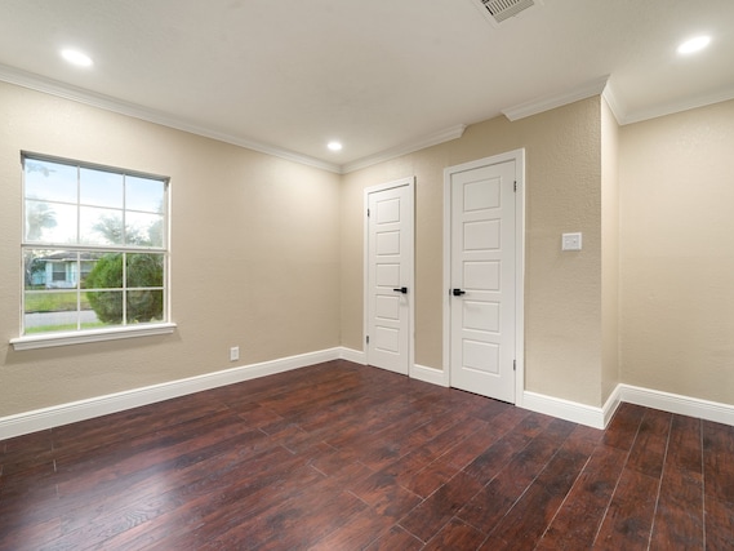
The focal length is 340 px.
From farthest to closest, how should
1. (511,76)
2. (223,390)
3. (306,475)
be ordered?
(223,390) → (511,76) → (306,475)

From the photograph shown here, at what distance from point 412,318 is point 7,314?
3.41m

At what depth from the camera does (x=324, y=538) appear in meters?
1.56

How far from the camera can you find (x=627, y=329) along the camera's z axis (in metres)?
3.07

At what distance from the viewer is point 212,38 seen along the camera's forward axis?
2212mm

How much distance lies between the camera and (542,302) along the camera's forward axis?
9.41 ft

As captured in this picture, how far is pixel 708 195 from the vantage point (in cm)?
267

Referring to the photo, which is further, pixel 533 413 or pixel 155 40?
pixel 533 413

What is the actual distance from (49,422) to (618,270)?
492 cm

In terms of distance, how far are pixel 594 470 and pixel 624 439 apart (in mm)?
597

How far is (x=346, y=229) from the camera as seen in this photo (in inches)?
185

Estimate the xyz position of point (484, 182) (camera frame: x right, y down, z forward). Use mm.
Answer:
(1141, -899, 3259)

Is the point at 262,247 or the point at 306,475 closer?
the point at 306,475

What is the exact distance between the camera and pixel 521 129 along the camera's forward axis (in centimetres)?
302

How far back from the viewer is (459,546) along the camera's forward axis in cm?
149

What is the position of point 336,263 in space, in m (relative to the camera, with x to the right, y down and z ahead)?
(-0.42, -0.16, 4.73)

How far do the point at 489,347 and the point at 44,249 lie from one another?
151 inches

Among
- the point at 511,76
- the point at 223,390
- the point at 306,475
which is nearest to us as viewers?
the point at 306,475

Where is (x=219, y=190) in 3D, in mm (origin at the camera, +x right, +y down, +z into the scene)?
(-1538, -897, 3653)

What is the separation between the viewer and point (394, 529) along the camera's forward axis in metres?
1.60

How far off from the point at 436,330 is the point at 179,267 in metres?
2.67

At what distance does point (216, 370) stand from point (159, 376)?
514 millimetres

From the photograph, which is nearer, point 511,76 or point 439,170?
point 511,76
